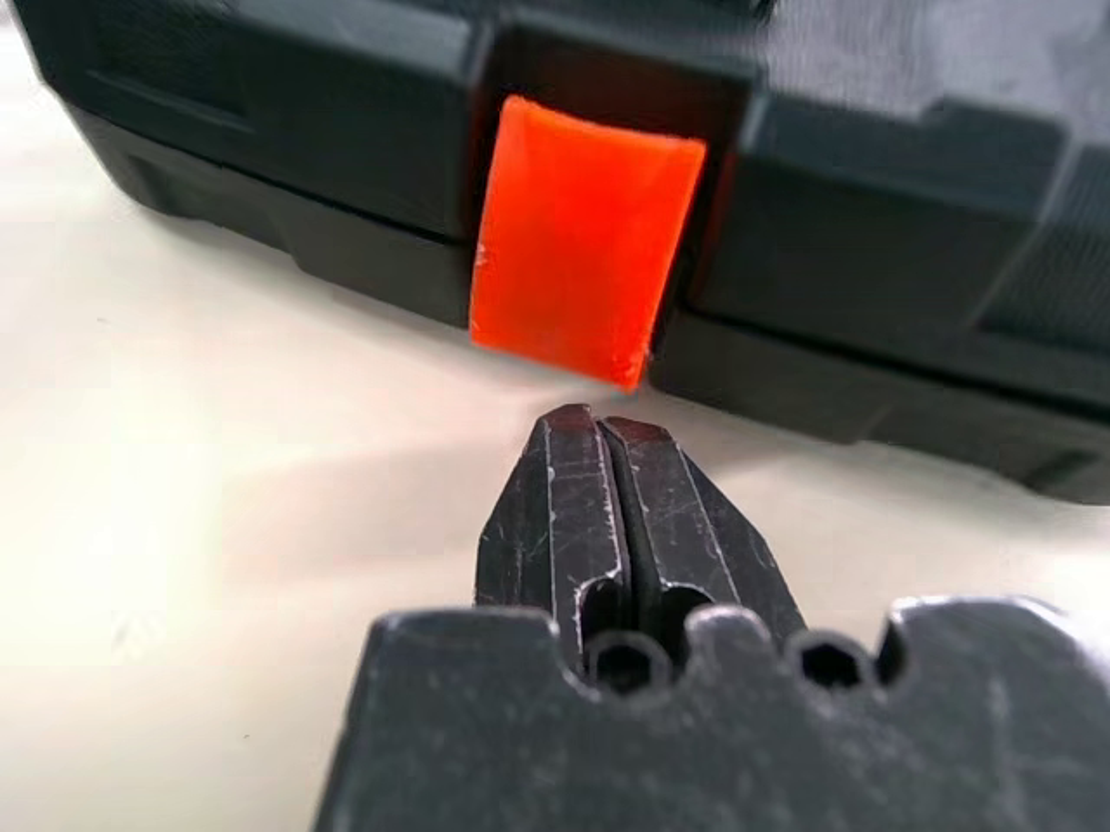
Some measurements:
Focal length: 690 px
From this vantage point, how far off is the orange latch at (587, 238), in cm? 9.0
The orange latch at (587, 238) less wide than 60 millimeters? Yes.
